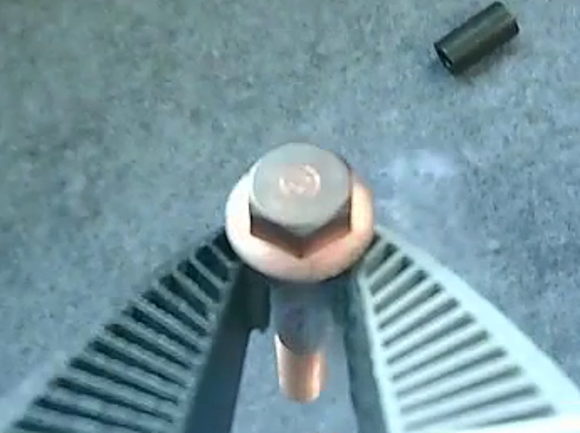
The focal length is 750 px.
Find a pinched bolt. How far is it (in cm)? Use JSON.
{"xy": [303, 183], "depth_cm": 11.3}
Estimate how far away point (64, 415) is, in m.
0.09
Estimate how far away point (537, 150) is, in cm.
32.3
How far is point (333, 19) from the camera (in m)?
0.36
